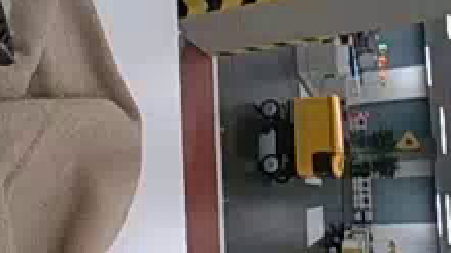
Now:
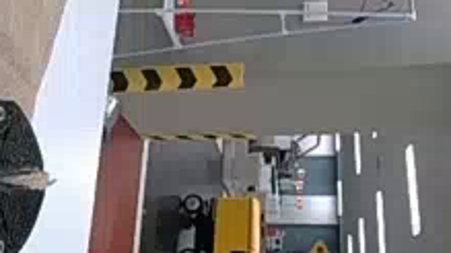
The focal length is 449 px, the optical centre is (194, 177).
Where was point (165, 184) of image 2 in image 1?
[238, 88]
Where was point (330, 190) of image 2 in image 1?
[417, 58]
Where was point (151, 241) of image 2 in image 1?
[232, 152]
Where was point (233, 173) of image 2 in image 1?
[308, 63]
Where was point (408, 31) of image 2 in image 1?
out of view
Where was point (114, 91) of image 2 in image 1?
[175, 18]
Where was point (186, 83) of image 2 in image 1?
out of view
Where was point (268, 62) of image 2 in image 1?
out of view
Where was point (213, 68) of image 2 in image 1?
out of view
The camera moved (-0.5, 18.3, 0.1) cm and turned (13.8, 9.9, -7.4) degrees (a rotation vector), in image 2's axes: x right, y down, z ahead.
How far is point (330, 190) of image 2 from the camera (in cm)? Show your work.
In image 1: (417, 58)
Lens distortion: small
With the camera's turn undone = (417, 58) rotated by (-13.8, -9.9, 7.4) degrees = (328, 195)
Shift in y = 195 - 190 = 5 px, too small to triangulate
Depth by eye ~ 1462.5 cm
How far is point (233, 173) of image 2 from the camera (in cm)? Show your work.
In image 1: (308, 63)
Lens distortion: small
With the camera's turn undone = (308, 63) rotated by (-13.8, -9.9, 7.4) degrees = (232, 185)
Shift in y = 185 - 173 = 12 px
Pixels from centre = 185 - 177 = 8 px
Depth = (focal length * move down - pixels from centre * move ahead) / shift = (449 * 18.3 - 8 * 0.1) / 12 = (8216.7 - 0.8) / 12 = 8215.9 / 12 = 684.7 cm
